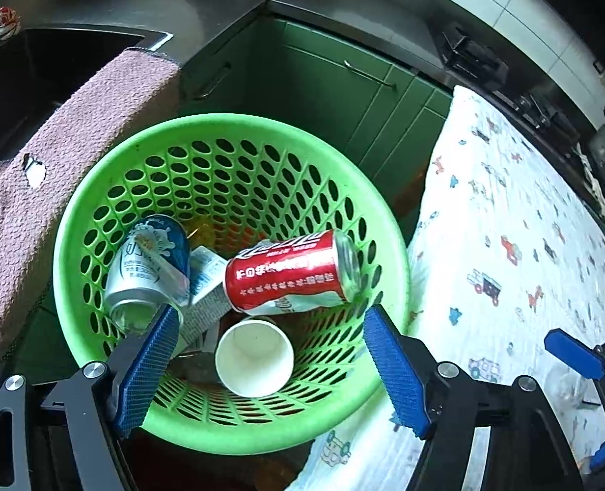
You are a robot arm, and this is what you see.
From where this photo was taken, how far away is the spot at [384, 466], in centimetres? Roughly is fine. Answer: Approximately 17cm.
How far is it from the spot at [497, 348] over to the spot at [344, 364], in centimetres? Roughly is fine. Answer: Straight line: 17cm.
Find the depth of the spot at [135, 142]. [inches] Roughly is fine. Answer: It's about 8in away.
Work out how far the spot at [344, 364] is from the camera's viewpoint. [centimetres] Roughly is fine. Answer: That's 22cm.
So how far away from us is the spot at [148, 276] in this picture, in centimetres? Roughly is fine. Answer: Looks like 20cm.
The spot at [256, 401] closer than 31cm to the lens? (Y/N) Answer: Y
